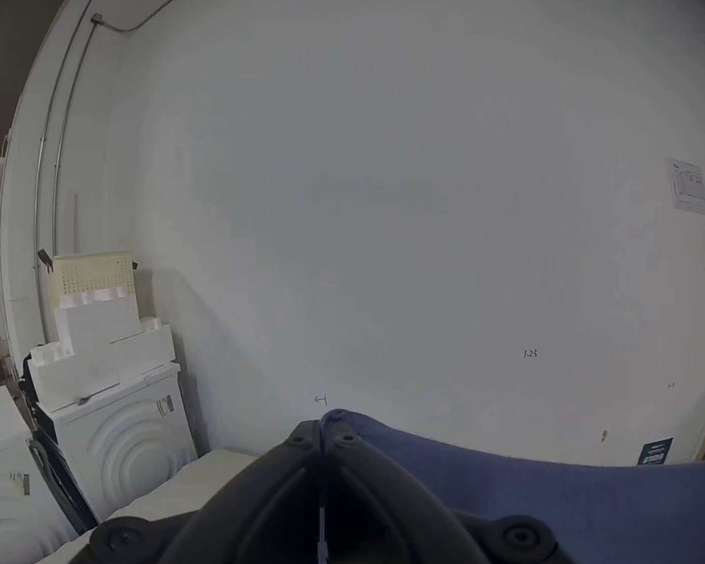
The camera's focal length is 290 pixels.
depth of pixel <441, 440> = 0.782 m.
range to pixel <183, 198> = 1.047 m.
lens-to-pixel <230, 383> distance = 1.040 m.
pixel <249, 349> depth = 0.991 m.
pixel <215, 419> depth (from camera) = 1.096 m.
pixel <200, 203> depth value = 1.014 m.
